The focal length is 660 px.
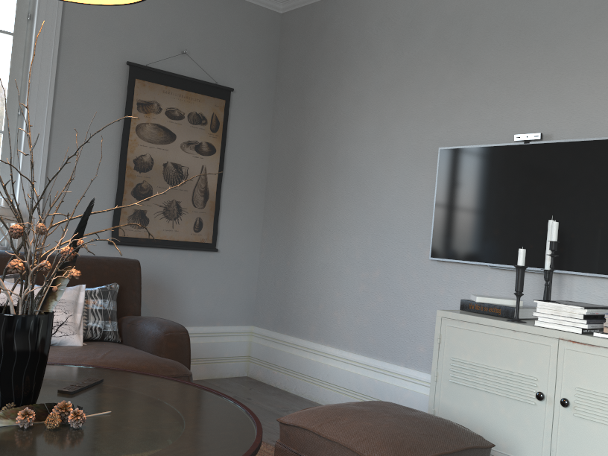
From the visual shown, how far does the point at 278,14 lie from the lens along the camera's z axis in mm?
4823

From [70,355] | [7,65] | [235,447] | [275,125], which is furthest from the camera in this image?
[275,125]

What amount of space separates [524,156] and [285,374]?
217 cm

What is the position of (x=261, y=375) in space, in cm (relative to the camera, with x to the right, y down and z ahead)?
(-30, 103, 462)

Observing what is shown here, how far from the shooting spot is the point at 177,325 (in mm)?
3170

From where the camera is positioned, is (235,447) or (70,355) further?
(70,355)

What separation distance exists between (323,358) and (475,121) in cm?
174

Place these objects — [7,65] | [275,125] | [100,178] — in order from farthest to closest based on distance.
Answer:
[275,125] > [100,178] > [7,65]

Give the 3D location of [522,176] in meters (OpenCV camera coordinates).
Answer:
(1.05, -0.25, 3.19)

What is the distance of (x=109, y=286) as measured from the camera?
3.30 metres

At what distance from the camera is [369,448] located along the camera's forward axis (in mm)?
1989

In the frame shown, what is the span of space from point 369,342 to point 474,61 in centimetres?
169

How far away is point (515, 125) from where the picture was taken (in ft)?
10.8

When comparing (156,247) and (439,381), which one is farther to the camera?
(156,247)

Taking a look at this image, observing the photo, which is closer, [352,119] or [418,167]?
[418,167]

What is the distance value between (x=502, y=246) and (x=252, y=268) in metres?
2.05

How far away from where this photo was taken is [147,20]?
4.16 metres

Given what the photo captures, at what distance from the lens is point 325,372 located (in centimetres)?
412

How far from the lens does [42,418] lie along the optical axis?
1.68 metres

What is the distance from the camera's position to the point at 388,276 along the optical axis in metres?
3.84

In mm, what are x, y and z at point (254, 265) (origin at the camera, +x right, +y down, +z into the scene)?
(-360, 273, 4788)

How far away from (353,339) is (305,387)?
51 cm

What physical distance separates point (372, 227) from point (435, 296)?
2.03 ft
